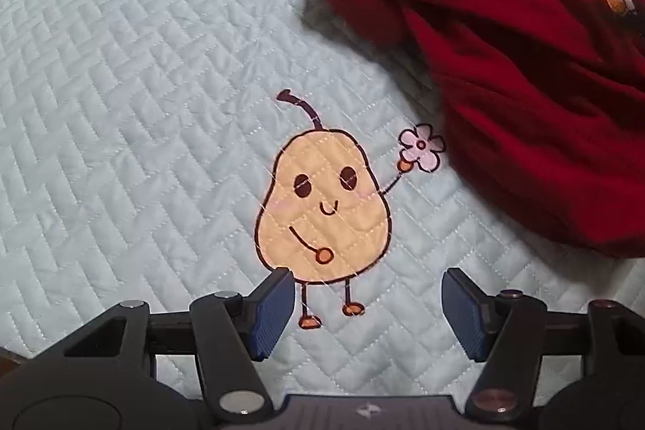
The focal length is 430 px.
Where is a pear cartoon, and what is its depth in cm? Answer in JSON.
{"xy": [324, 217], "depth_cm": 22.6}
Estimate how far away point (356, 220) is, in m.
0.228
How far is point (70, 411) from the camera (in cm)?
4.8
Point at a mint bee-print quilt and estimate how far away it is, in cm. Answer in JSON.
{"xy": [144, 110], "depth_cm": 23.9}
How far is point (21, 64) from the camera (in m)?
0.239
